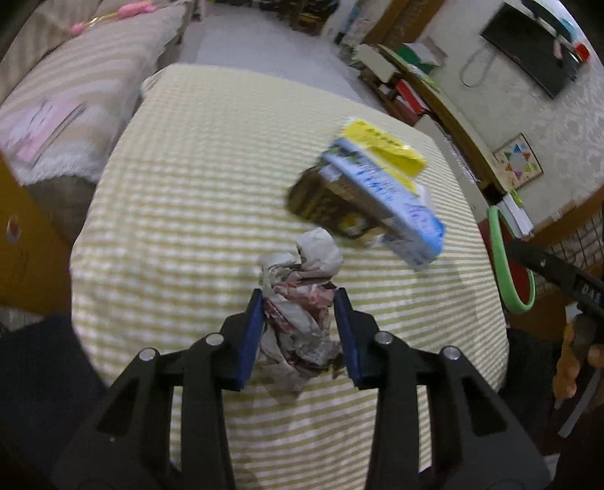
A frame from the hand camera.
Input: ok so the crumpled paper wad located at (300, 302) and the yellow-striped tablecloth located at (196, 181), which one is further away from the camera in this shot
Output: the yellow-striped tablecloth
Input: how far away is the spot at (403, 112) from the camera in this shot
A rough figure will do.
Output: around 54 inches
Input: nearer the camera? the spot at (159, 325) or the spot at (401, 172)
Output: the spot at (159, 325)
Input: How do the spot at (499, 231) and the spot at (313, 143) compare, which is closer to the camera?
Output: the spot at (313, 143)
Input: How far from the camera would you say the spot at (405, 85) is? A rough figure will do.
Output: around 49 inches
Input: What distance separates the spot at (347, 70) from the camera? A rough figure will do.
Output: around 68 inches
